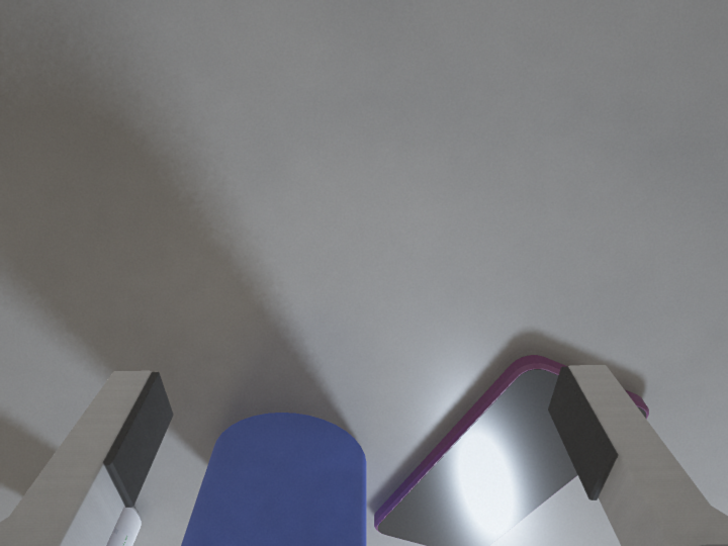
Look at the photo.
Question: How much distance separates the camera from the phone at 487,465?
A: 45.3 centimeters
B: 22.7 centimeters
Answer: B: 22.7 centimeters

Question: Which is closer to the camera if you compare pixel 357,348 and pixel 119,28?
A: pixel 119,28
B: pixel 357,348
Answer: A: pixel 119,28

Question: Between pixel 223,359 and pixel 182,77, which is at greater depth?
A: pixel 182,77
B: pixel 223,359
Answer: B: pixel 223,359

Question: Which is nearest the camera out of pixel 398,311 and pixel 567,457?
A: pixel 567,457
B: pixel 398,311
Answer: B: pixel 398,311

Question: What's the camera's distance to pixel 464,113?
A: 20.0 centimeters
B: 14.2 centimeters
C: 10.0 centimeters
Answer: B: 14.2 centimeters

